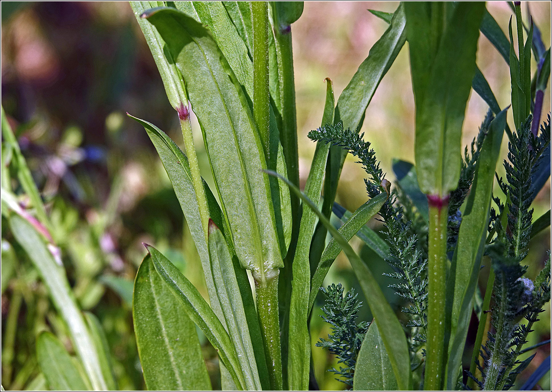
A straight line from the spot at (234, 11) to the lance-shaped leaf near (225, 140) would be 2 in long.
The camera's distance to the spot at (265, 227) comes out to 6 in.
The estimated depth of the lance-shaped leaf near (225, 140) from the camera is 6 in.
